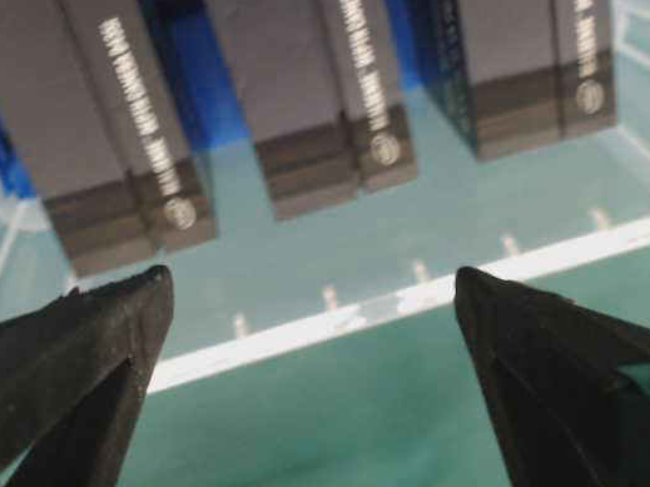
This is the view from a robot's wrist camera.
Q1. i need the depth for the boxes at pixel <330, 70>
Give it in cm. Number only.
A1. 26.6

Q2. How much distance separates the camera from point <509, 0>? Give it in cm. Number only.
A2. 26.1

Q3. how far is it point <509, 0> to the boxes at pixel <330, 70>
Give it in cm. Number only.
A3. 6.2

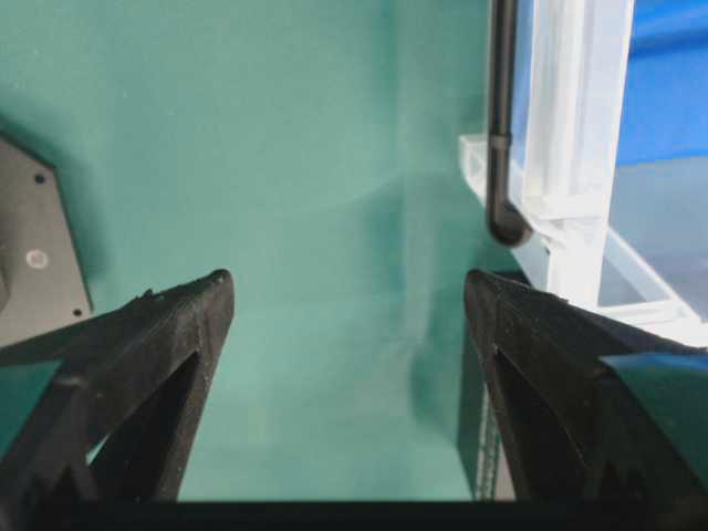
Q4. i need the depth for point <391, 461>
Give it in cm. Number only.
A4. 48.4

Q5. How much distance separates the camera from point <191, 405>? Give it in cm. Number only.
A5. 14.2

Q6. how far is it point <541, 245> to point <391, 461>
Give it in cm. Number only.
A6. 25.5

